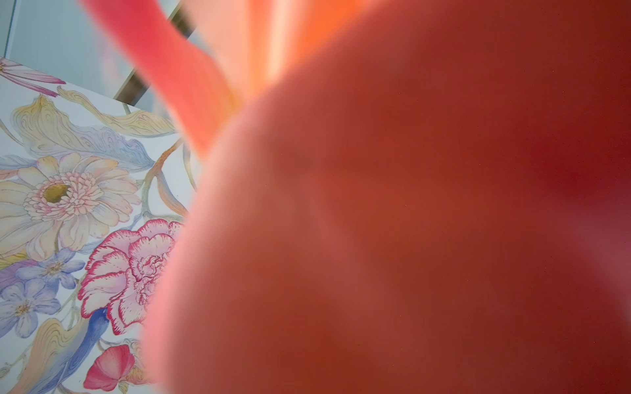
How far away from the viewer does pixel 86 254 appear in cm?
28.6

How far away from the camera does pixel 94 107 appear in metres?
0.34

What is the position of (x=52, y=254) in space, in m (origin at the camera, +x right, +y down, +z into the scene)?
(-0.311, 0.070, 0.263)

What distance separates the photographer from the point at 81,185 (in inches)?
11.80

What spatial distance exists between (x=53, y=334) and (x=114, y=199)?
0.526 feet

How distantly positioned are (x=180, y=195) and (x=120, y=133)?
0.12m

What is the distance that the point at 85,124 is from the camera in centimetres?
32.1

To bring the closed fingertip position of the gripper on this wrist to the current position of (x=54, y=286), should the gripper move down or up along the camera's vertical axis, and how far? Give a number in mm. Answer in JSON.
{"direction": "down", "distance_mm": 53}

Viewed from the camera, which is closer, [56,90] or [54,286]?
[54,286]

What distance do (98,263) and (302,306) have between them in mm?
335

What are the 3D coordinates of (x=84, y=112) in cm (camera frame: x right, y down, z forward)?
(-33.4, -10.9, 32.3)

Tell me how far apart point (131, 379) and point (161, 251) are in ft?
0.51

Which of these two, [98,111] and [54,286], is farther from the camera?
[98,111]

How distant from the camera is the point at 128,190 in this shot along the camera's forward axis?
0.34 m

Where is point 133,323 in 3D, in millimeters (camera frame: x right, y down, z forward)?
(-247, 169, 304)

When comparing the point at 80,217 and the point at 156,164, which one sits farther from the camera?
the point at 156,164

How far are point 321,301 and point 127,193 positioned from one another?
0.37m

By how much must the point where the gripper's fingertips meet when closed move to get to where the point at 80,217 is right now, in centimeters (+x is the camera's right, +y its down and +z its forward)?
(-30.6, -2.0, 19.6)

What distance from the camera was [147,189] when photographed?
0.36m

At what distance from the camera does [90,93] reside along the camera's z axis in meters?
0.34

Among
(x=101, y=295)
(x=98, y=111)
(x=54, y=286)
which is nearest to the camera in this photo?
(x=54, y=286)

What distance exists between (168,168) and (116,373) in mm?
281

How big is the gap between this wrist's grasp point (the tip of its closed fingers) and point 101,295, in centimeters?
34.3

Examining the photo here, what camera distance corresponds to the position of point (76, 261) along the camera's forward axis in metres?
0.28

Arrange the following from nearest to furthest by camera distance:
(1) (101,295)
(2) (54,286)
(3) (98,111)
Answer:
(2) (54,286) < (1) (101,295) < (3) (98,111)

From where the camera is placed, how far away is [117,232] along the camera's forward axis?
0.32 metres
